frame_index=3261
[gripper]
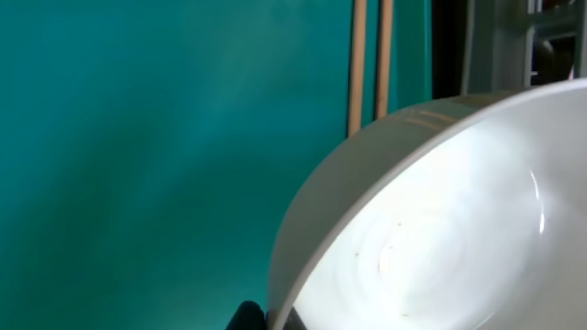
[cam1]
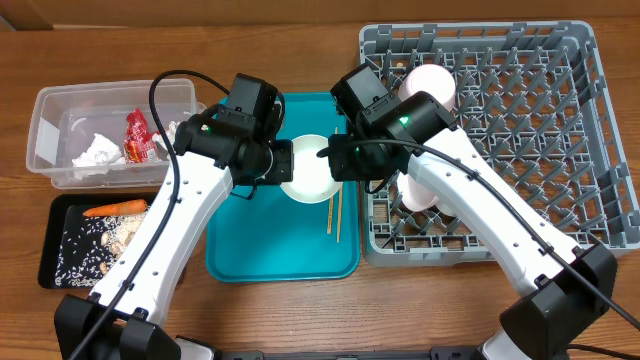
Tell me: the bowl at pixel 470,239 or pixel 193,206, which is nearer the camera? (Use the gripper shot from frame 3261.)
the bowl at pixel 470,239
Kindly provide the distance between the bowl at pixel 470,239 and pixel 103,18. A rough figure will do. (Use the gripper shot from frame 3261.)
0.21 m
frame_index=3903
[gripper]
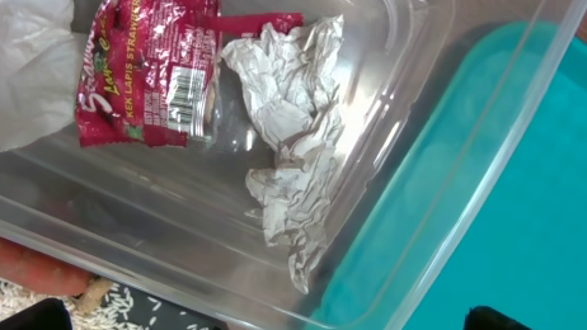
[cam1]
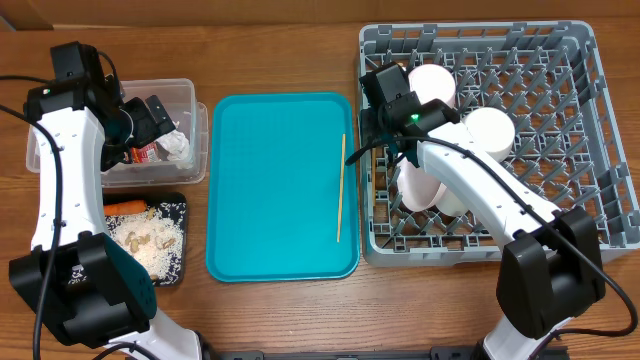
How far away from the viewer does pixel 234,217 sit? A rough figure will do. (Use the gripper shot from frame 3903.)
0.24 m
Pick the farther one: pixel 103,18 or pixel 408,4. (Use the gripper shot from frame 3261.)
pixel 408,4
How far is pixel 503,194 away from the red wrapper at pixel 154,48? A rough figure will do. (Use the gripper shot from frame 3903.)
0.23 m
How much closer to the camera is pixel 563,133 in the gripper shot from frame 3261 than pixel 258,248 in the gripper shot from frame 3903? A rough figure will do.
0.14 m
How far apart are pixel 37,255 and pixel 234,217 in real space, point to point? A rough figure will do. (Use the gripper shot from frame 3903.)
0.10 m
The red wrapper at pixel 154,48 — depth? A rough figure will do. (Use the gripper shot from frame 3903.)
0.20 m
